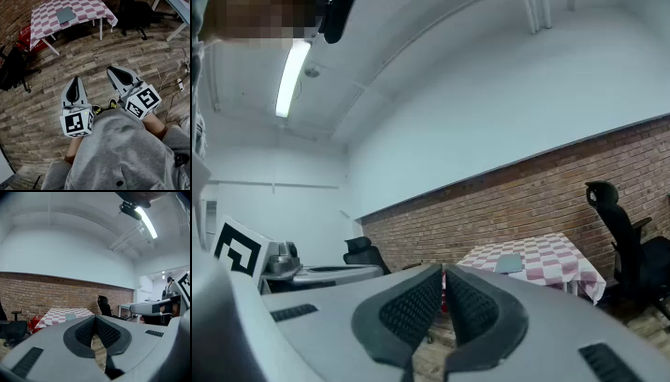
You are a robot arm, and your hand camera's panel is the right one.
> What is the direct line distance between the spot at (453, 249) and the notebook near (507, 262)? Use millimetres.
Roughly 826 millimetres.
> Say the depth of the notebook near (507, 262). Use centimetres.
Roughly 71.4 centimetres.
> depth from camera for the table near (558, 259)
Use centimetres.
Roughly 52.1 centimetres.
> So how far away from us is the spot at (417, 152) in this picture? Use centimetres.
Roughly 169.3 centimetres.
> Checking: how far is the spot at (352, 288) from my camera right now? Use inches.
Roughly 2.6 inches.
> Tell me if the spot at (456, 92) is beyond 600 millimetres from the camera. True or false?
True.
